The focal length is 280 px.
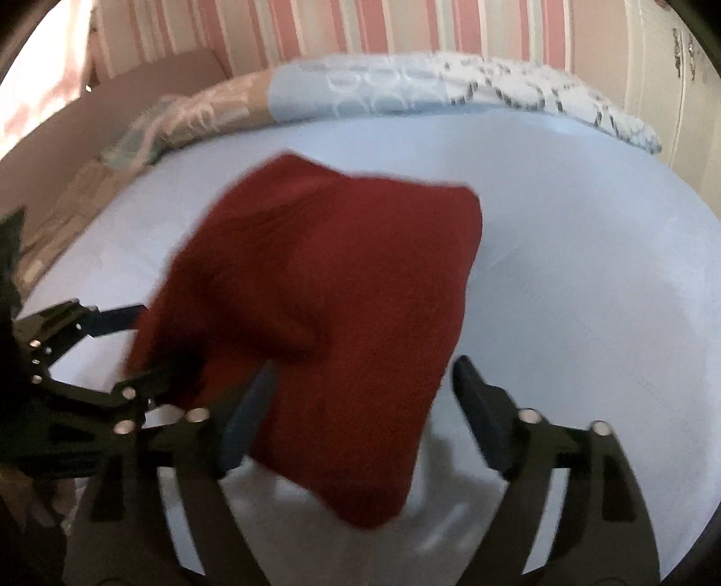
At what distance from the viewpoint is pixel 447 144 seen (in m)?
0.430

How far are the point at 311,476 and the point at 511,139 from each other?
59.2 cm

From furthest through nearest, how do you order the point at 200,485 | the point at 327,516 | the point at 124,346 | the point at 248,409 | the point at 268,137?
1. the point at 268,137
2. the point at 124,346
3. the point at 327,516
4. the point at 248,409
5. the point at 200,485

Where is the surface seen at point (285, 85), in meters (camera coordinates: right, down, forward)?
(-0.219, -0.586, 0.625)

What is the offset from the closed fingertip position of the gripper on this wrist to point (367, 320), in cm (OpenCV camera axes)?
(0.2, -2.1, 0.2)

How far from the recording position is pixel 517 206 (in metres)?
0.284

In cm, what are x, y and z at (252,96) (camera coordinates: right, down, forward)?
(-32.8, -57.9, 64.6)

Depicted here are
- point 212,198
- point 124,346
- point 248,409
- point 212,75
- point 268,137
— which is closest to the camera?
point 248,409

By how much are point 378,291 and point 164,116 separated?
1.300m

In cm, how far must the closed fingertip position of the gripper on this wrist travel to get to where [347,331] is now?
1.8

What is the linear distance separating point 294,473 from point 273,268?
0.112 meters

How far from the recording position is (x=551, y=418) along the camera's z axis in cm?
13.3

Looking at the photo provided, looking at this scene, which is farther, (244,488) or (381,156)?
(381,156)

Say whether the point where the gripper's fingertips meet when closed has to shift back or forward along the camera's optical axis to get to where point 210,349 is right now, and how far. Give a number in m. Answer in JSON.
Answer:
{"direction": "forward", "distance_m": 0.022}

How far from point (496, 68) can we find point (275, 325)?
0.937 m

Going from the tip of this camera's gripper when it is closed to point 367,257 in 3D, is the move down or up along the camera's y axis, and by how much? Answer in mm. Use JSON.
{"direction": "up", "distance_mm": 54}

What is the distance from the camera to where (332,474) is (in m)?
0.090

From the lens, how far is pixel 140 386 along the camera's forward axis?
0.312 ft

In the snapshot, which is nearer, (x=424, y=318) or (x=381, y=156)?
(x=424, y=318)

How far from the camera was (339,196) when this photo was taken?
195 millimetres

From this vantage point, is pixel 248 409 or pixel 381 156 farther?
pixel 381 156

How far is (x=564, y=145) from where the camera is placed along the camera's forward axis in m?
0.414

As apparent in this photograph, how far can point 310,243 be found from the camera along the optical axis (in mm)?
166

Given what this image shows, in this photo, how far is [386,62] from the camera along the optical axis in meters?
0.591

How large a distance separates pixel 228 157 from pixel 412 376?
665 mm

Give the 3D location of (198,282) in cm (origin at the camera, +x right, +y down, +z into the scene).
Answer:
(-9.5, -0.4, 14.3)

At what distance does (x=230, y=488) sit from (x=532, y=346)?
0.739 ft
